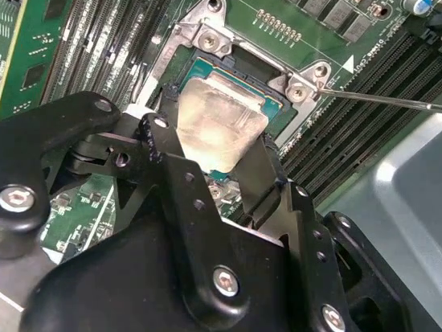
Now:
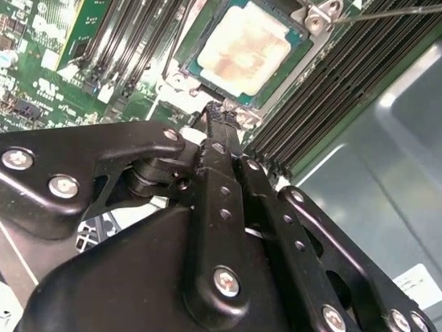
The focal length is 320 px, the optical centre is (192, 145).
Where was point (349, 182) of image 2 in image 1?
hidden
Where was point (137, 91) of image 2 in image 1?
hidden
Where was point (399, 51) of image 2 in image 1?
[400, 117]
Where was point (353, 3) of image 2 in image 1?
[343, 67]
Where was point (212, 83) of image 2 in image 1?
hidden
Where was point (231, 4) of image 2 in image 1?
[190, 75]
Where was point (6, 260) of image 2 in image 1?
on the gripper
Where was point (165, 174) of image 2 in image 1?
moved
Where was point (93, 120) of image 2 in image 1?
hidden
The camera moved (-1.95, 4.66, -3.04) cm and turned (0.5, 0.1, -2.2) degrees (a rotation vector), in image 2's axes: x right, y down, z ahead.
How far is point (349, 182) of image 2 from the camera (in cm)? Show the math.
Same point in image 1: hidden, so can't triangulate
Depth by eye ≈ 19.3 cm
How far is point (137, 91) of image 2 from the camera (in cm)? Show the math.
Same point in image 1: hidden, so can't triangulate
Depth by eye ≈ 20.6 cm
